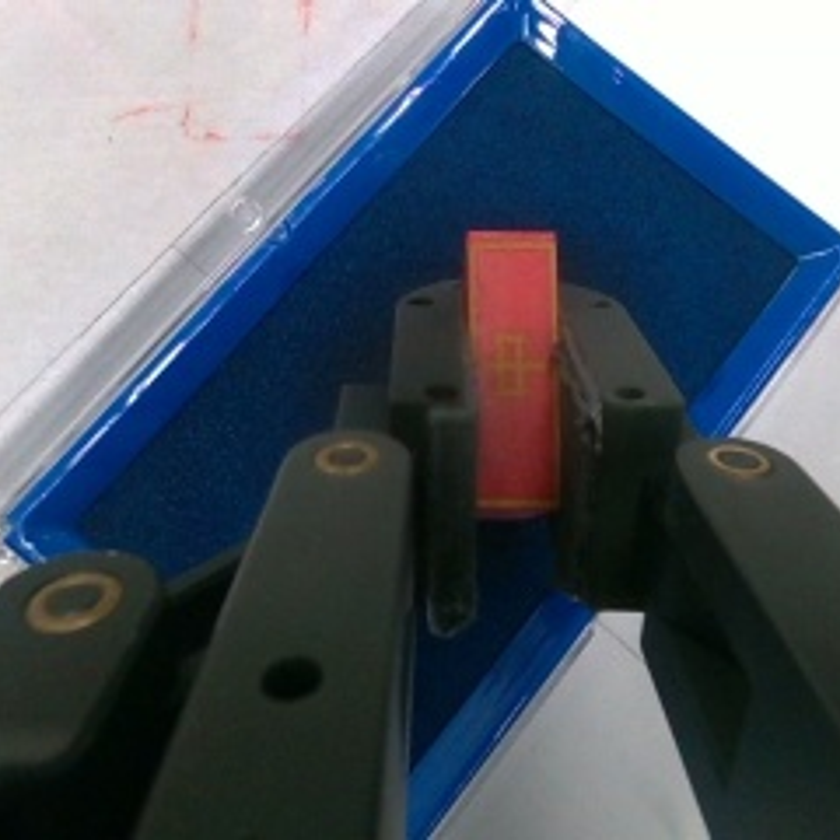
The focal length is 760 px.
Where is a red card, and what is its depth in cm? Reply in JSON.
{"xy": [512, 253], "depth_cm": 10.5}
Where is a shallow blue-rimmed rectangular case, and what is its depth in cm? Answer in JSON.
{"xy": [523, 138], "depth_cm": 13.7}
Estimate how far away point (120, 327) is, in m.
0.141
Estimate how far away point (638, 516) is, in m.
0.088
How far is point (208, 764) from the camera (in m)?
0.047
